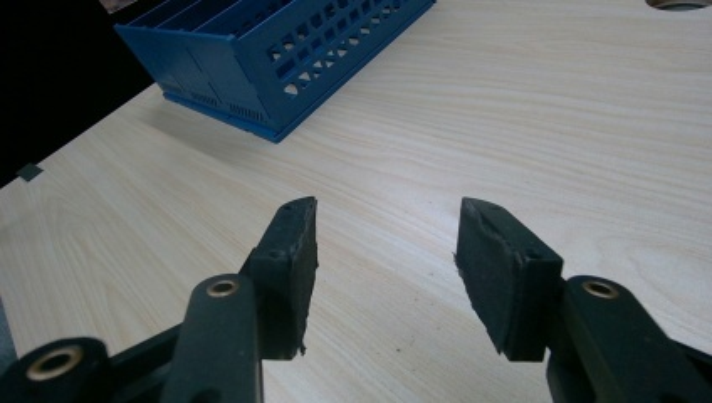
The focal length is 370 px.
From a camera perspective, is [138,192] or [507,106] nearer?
[507,106]

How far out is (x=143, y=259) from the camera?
27.4 cm

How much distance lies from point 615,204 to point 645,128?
2.54 inches

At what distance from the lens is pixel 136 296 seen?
25.0 cm

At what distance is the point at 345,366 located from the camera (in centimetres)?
17.9

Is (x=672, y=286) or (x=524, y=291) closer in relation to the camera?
(x=524, y=291)

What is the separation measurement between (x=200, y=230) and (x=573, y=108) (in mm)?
282

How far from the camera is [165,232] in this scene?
28.8 cm

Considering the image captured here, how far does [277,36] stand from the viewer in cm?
29.2

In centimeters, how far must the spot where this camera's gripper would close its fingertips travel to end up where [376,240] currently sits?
11.2

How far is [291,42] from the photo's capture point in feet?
1.015

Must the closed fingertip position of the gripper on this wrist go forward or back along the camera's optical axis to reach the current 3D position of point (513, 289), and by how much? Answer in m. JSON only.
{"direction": "back", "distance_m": 0.040}

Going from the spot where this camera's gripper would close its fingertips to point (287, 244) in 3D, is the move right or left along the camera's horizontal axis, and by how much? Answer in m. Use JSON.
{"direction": "left", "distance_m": 0.023}

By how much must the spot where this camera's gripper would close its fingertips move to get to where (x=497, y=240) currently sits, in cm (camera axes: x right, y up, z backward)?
(2.2, -0.2, 3.5)

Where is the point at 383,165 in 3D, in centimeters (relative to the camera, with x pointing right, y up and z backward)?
(2.0, 2.6, -26.5)

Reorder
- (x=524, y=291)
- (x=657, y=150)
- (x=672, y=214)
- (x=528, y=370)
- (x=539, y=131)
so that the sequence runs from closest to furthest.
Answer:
(x=524, y=291) < (x=528, y=370) < (x=672, y=214) < (x=657, y=150) < (x=539, y=131)

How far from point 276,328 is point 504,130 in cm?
22.7

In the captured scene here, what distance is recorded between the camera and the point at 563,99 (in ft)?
0.840

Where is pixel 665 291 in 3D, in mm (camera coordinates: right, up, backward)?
(137, -40, -159)

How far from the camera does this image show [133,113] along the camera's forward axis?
0.471 m

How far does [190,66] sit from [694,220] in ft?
1.260

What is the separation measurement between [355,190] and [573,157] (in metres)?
0.139

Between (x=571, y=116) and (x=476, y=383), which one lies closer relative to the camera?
(x=476, y=383)

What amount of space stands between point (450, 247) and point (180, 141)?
0.307 m

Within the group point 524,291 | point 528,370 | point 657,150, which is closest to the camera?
point 524,291

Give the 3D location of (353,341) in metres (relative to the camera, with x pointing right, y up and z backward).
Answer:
(-0.001, -0.072, -0.186)

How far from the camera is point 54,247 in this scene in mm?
318
